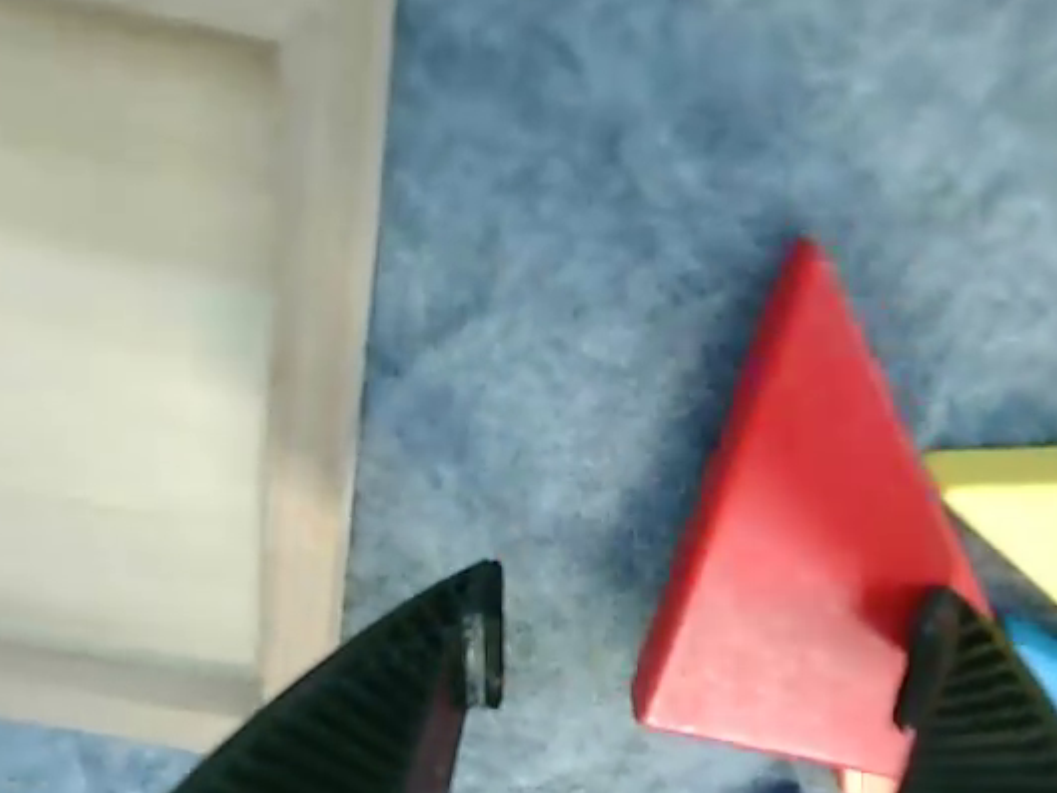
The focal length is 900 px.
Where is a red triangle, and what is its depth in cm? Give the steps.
Location: (818, 536)
Endpoints: (706, 476), (971, 572)
Span in pixels = sqrt((971 - 706)**2 + (572 - 476)**2) = 282 px
True span ~ 3.6 cm
Distance = focal length * true span / span in pixels = 900 * 3.6 / 282 = 11.5 cm
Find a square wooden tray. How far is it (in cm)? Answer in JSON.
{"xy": [144, 122], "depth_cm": 9.0}
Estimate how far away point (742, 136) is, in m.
0.088
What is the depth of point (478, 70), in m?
0.087
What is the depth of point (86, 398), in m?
0.110
